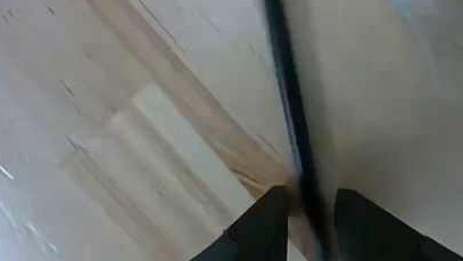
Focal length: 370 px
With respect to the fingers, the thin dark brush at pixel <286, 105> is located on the left.
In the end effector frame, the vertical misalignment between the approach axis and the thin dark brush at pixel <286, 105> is 3.0 cm up.
